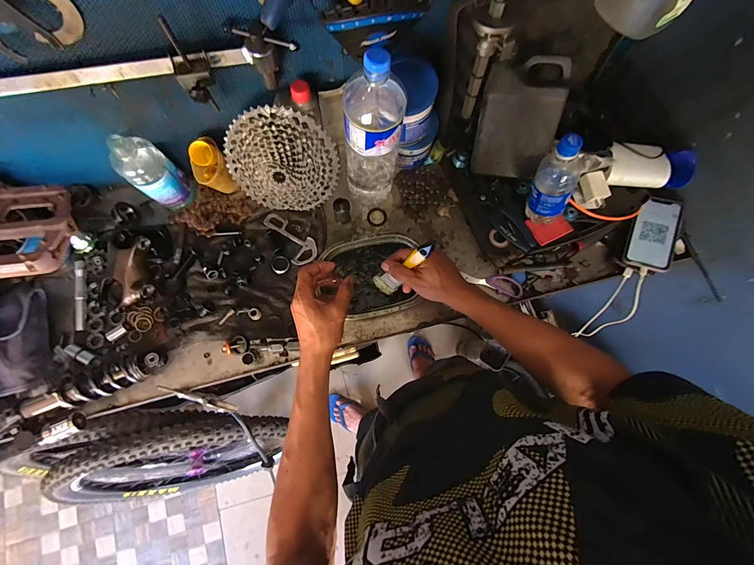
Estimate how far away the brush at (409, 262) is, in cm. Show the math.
Opposite edges: (375, 286), (434, 245)
Physical size across the line of sight ≈ 12.1 cm
Size in the image = √((434 - 375)² + (286 - 245)²) = 72 px
Focal length ≈ 320 px
Depth = focal length · physical size / size in the image = 320 · 12.1 / 72 = 53.8 cm
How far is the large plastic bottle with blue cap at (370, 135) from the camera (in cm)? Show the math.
Opposite edges: (374, 45), (374, 206)
Physical size across the line of sight ≈ 26.5 cm
Size in the image = 206 - 45 = 161 px
Depth = focal length · physical size / size in the image = 320 · 26.5 / 161 = 52.7 cm
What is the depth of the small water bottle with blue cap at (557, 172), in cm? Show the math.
Opposite edges: (578, 134), (535, 222)
Physical size across the line of sight ≈ 16.3 cm
Size in the image = √((578 - 535)² + (222 - 134)²) = 98 px
Depth = focal length · physical size / size in the image = 320 · 16.3 / 98 = 53.2 cm
